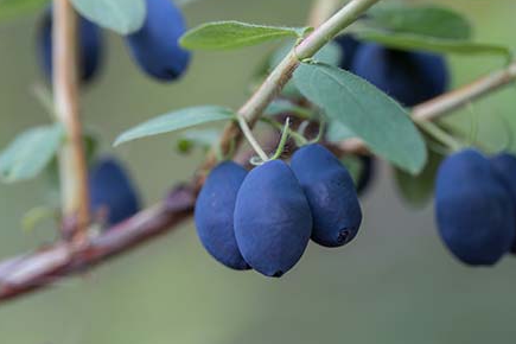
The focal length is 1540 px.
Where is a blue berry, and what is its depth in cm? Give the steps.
Position in the image: (473, 209)
Endpoints: (459, 152), (488, 265)
Apparent size = √((488 − 459)² + (265 − 152)²) = 117 px
Physical size ≈ 1.7 cm
Depth = focal length × physical size / apparent size = 1540 × 1.7 / 117 = 22.4 cm
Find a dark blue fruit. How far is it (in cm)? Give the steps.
Position in the image: (272, 218)
Endpoints: (271, 161), (273, 275)
Apparent size = √((273 − 271)² + (275 − 161)²) = 114 px
Physical size ≈ 1.5 cm
Depth = focal length × physical size / apparent size = 1540 × 1.5 / 114 = 20.3 cm
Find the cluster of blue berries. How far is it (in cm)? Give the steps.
Position in the image: (276, 210)
Endpoints: (197, 229), (356, 191)
Apparent size = √((356 − 197)² + (229 − 191)²) = 163 px
Physical size ≈ 2.2 cm
Depth = focal length × physical size / apparent size = 1540 × 2.2 / 163 = 20.8 cm
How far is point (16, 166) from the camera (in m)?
0.266
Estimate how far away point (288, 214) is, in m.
0.200
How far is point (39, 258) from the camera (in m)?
0.272
